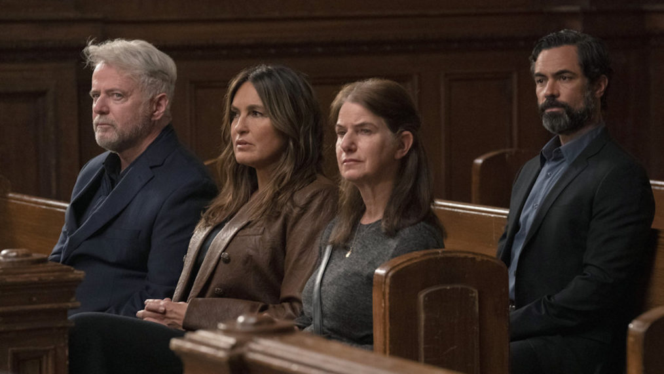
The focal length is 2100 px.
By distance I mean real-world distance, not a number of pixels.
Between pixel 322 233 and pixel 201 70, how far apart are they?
627 cm

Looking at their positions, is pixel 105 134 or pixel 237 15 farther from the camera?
pixel 237 15

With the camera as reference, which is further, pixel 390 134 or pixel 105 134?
pixel 105 134

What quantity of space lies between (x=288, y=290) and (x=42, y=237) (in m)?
3.49

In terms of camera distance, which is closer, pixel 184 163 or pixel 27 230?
pixel 184 163

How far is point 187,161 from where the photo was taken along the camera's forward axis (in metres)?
6.63

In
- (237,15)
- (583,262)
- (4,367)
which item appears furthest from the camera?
(237,15)

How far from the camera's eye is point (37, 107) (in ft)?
35.8

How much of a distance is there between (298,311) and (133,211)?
3.57 ft

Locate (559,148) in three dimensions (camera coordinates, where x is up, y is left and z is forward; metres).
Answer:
(0.11, -0.67, 6.21)

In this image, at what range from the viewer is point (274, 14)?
11805 mm

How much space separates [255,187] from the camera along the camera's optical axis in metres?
6.34

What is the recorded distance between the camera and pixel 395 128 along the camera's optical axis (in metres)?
5.20

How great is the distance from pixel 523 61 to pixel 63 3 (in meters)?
3.02

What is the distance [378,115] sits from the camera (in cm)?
520

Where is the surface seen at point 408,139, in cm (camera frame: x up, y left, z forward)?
(12, -19, 520)

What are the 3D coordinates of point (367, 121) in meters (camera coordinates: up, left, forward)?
(0.16, -0.09, 5.19)

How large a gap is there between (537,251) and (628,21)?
23.0 ft

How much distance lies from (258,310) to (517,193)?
1.21 m

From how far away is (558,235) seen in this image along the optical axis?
5.66 m

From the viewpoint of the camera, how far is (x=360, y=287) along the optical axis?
16.1 feet

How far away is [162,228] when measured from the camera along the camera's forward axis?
6.30 metres

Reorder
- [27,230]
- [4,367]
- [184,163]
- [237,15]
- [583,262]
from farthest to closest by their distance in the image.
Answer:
[237,15]
[27,230]
[184,163]
[583,262]
[4,367]
